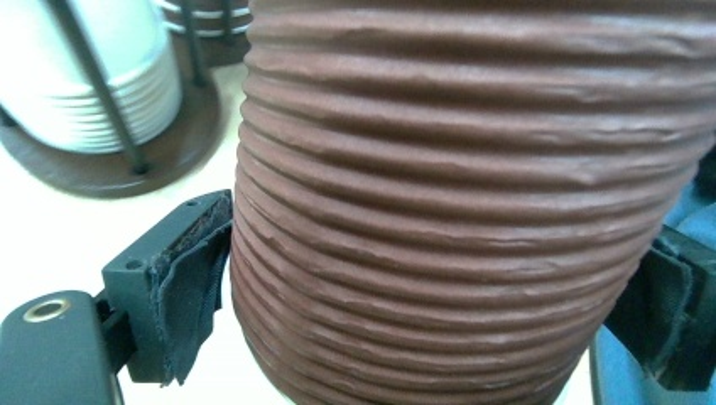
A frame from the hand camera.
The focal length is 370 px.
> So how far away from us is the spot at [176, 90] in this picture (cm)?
19.4 centimetres
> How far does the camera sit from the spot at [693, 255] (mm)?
62 millimetres
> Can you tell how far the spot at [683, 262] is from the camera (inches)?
2.4 inches
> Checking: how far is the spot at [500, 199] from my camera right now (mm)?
46 millimetres
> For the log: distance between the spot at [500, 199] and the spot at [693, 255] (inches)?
1.7 inches
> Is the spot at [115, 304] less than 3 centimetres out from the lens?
no
